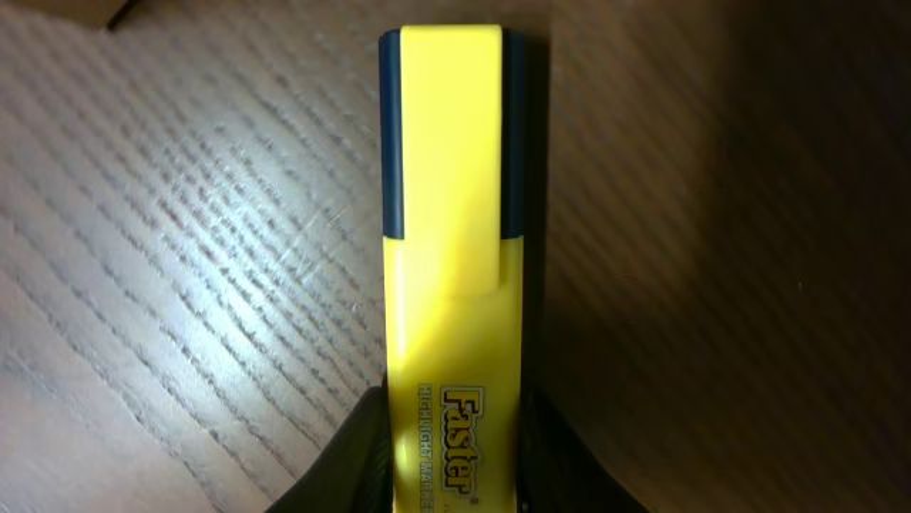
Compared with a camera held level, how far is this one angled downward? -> approximately 77°
